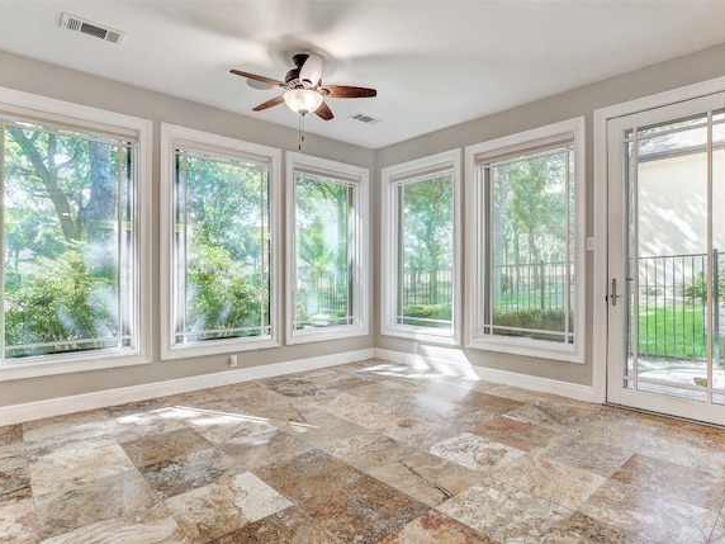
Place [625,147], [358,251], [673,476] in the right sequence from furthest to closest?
[358,251]
[625,147]
[673,476]

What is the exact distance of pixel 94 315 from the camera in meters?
3.87

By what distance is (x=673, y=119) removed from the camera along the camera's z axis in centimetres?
345

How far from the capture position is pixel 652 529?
196 centimetres

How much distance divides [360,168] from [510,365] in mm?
3161

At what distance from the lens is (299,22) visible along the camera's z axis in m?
2.94

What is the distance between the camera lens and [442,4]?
9.10 feet

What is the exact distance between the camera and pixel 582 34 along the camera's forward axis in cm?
310

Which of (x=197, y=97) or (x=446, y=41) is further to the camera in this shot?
(x=197, y=97)

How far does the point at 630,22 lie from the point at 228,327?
437 cm

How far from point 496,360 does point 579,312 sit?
1068 mm

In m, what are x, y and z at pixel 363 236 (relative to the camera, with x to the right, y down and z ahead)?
(0.01, -0.49, 5.89)

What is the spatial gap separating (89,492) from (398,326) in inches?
158

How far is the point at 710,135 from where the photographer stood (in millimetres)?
3282

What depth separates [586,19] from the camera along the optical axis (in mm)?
2923

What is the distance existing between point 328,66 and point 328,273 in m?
2.68

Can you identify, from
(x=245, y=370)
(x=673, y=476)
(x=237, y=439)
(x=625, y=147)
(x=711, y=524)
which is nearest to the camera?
(x=711, y=524)

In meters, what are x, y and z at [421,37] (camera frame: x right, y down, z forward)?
(0.43, -1.72, 3.15)

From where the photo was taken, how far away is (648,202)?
3.59m

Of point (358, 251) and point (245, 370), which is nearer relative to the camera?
point (245, 370)

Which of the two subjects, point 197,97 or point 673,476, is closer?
point 673,476

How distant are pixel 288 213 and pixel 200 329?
1.61m

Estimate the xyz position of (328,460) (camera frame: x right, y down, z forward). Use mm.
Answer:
(-210, 1186, 2708)
